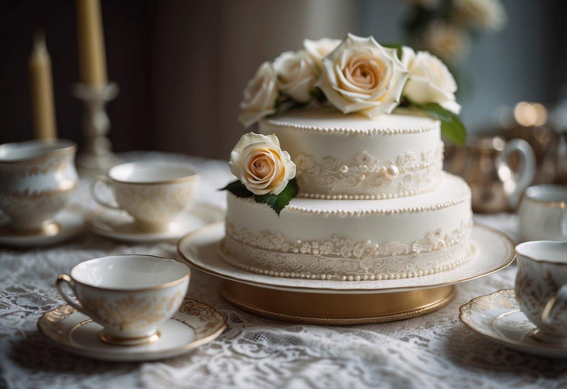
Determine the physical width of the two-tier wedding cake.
approx. 23.1 cm
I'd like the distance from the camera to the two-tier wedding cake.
approx. 86.9 cm
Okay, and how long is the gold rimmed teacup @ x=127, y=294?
approx. 10.1 cm
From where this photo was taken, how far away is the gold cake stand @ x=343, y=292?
approx. 81.1 cm
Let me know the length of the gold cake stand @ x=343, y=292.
approx. 29.1 cm
